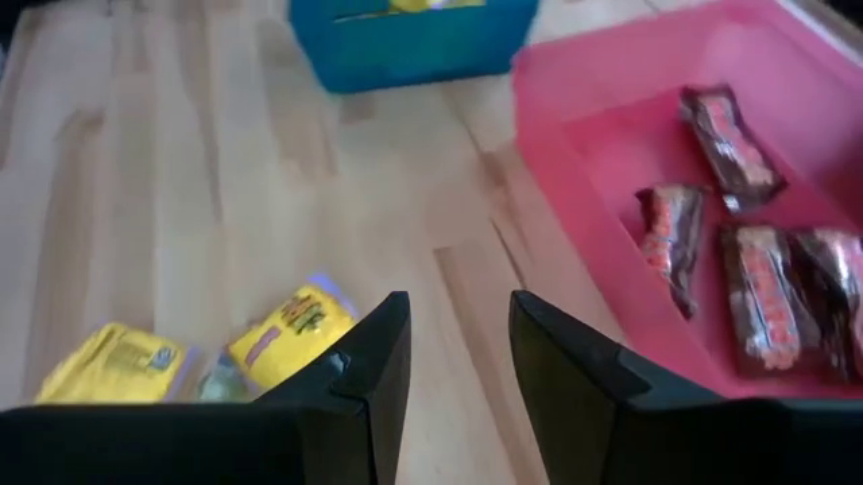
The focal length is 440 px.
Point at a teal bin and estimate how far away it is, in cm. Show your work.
Pixel: (372, 51)
Endpoints: (302, 46), (519, 46)
Size in pixels = 519 - 302 = 217 px
True size ≈ 16.4 cm
Depth = focal length × true size / size in pixels = 440 × 16.4 / 217 = 33.3 cm
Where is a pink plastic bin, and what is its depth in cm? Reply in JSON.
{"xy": [607, 140], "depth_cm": 31.9}
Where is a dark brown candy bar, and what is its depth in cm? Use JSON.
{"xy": [750, 179], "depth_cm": 27.3}
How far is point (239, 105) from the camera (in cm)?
36.1
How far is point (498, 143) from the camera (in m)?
0.325
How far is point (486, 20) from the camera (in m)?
0.314
